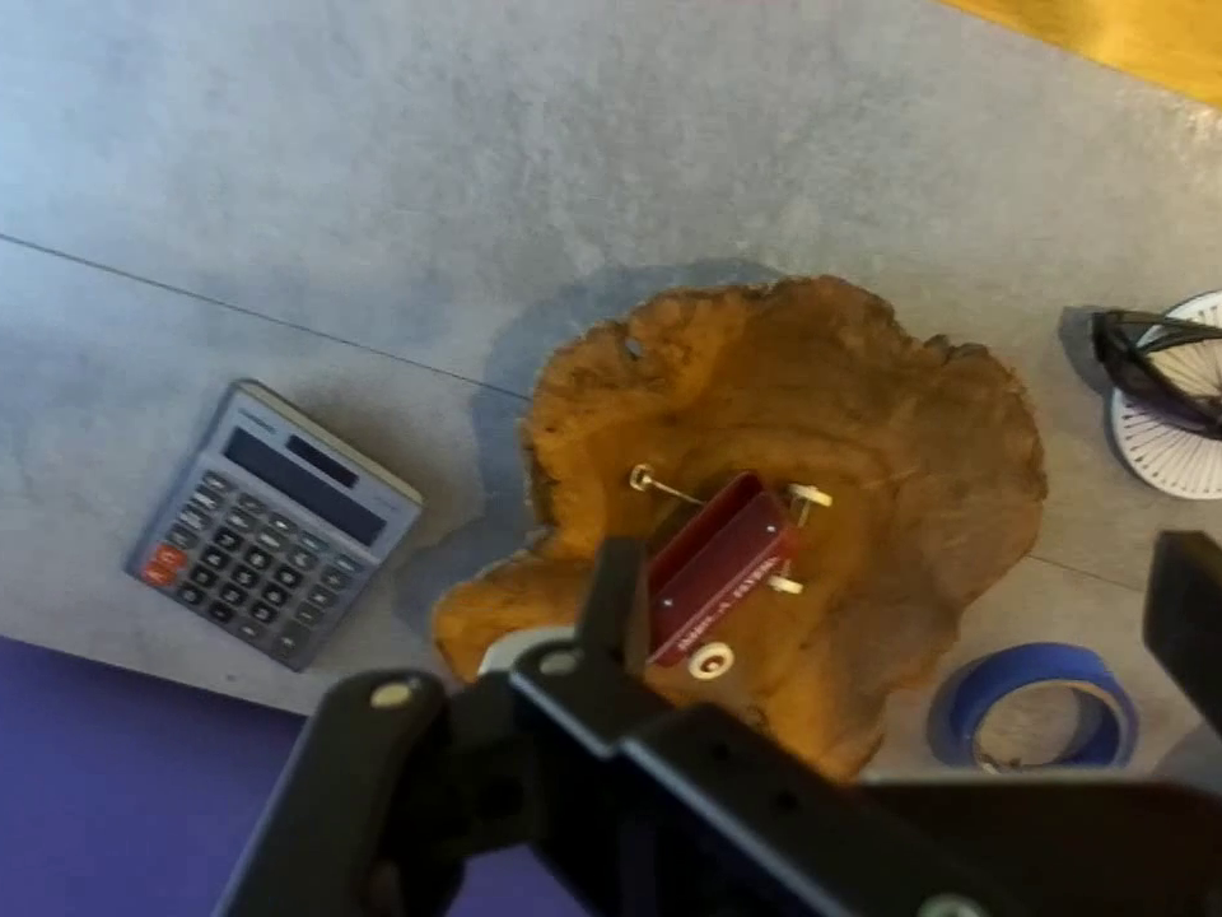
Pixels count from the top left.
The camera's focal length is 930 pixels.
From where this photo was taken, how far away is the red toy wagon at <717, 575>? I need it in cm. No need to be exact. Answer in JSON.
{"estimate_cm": 43}
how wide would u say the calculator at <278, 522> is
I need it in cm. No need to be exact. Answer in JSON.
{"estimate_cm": 10}
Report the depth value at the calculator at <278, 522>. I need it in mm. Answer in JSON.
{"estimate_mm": 459}
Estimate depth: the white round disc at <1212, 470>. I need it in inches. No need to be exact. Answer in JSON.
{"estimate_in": 18}
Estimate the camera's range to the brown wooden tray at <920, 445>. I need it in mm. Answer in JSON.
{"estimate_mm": 437}
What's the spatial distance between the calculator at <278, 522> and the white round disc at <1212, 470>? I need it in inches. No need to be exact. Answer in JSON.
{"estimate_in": 18}
